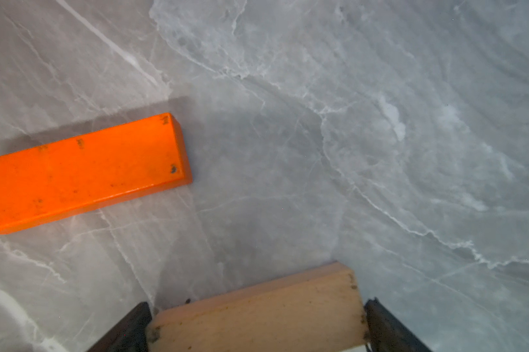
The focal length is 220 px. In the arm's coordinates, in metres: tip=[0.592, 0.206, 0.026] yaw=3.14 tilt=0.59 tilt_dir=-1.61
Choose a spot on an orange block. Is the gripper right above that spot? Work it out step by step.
Orange block: pixel (76, 171)
Spot straight below the gripper: (261, 315)
Offset right in the picture: about -0.081 m
Offset up in the picture: about 0.057 m
Picture right, in the arm's axes = (cos(yaw), sin(yaw)) = (cos(3.14), sin(3.14)) = (-1.000, 0.002)
Picture up, in the arm's axes = (-sin(yaw), cos(yaw)) = (-0.002, -1.000)
Move = offset right * picture right + offset up * picture up = -0.081 * (-1.000, 0.002) + 0.057 * (-0.002, -1.000) = (0.081, -0.057) m
Goal = tip + move = (0.592, 0.206) + (0.081, -0.057) = (0.673, 0.149) m
Length of the move = sqrt(0.081^2 + (-0.057)^2) = 0.099 m
Lined up (within 0.02 m)? 0.099 >= 0.02, so no
